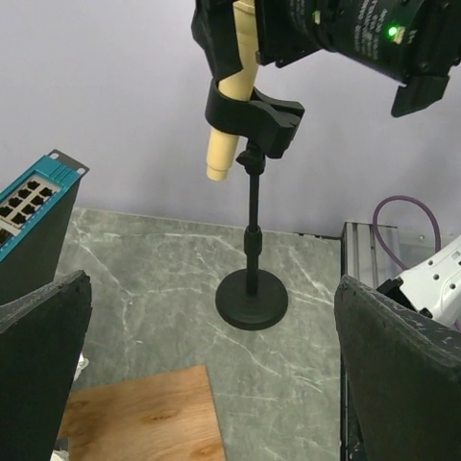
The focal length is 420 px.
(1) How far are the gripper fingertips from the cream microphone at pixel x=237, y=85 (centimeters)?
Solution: 28.5 centimeters
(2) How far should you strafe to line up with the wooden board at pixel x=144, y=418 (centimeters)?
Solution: Left by 9.6 centimeters
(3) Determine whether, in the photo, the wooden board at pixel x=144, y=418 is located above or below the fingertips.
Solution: Below
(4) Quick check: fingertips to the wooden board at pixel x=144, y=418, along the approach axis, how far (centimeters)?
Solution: 5.8 centimeters
